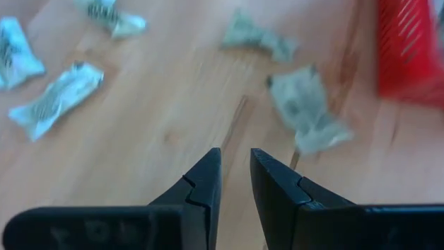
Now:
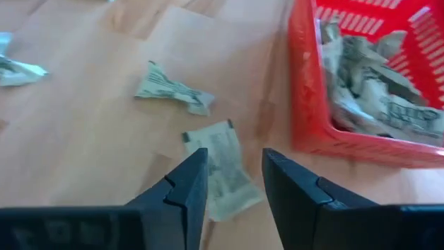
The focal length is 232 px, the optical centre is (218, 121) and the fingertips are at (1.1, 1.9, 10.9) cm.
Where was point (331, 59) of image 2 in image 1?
out of view
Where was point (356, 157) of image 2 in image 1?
out of view
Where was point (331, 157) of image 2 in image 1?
[423, 106]
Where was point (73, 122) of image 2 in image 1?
[170, 69]
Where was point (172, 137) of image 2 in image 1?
[257, 81]
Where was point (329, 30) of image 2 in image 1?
out of view
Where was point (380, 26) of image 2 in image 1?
out of view
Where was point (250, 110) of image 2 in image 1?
[333, 57]
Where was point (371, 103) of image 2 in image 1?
out of view
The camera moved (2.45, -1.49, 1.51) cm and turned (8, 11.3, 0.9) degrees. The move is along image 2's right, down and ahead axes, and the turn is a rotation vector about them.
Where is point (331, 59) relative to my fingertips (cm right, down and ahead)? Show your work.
Match in image 1: out of view, so can't triangulate
Depth ~ 14.9 cm
Right of the camera = (x - centre x) * depth / focal length = (331 - 218) * 14.9 / 232 = 7.3 cm
Down from the camera = (y - centre y) * depth / focal length = (59 - 121) * 14.9 / 232 = -4.0 cm
From the fingertips = (right, down, depth) - fingertips = (7.3, -4.0, 14.9) - (1.1, 1.9, 10.9) = (6.2, -5.9, 4.0) cm
Would closing now pinch that exact spot? no
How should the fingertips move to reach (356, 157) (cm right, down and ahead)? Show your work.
Match in image 1: out of view, so can't triangulate
Depth ~ 15.3 cm
Right of the camera ~ 9.3 cm
Down from the camera ~ 2.4 cm
From the fingertips = (right, down, depth) - fingertips = (9.3, 2.4, 15.3) - (1.1, 1.9, 10.9) = (8.2, 0.5, 4.4) cm
Would closing now pinch that exact spot? no
